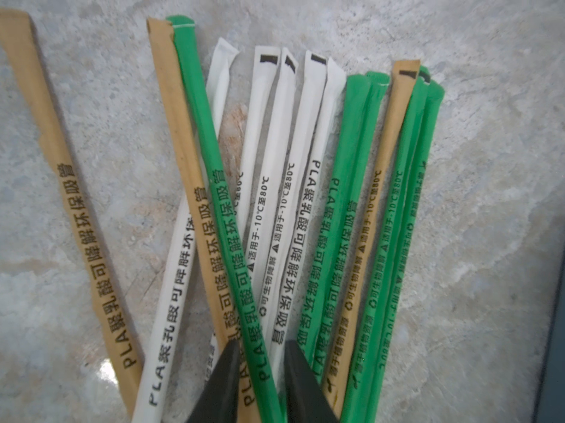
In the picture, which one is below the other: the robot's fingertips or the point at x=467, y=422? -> the point at x=467, y=422
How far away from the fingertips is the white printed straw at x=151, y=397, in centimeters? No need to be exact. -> 5 centimeters
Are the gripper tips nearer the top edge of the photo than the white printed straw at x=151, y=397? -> yes
